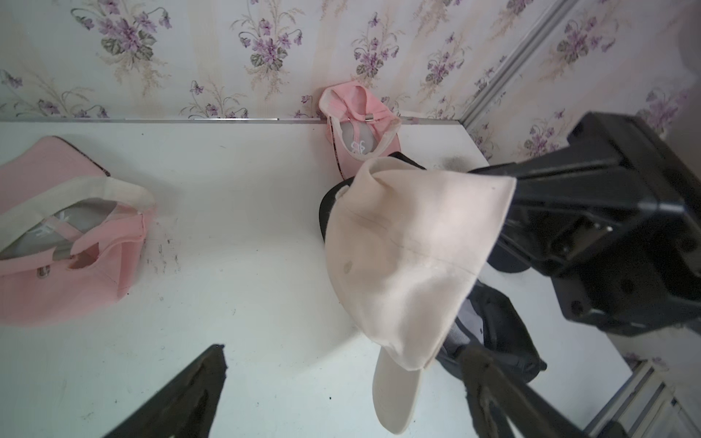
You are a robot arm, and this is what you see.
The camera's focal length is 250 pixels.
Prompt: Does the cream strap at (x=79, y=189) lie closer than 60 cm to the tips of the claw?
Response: yes

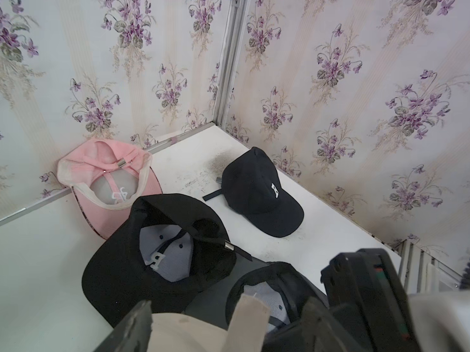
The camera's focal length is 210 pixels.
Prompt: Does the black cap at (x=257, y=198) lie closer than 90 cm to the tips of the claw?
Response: yes

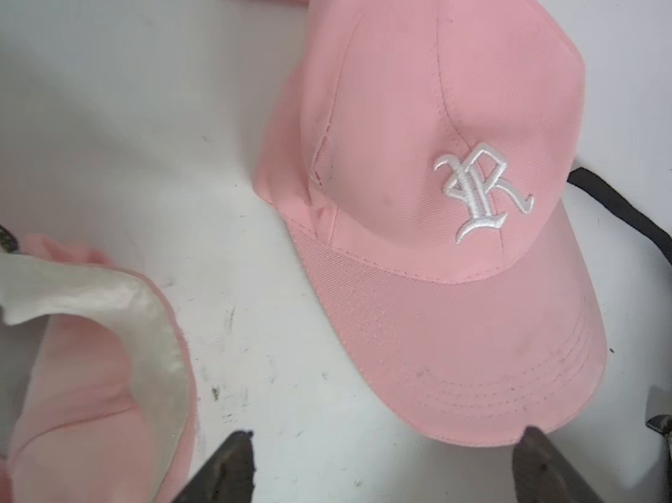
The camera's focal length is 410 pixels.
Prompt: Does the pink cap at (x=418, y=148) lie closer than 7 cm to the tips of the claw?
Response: no

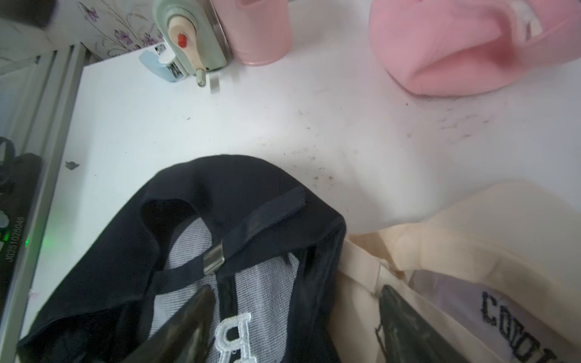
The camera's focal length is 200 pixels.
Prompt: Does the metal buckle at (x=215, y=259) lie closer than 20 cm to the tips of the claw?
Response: yes

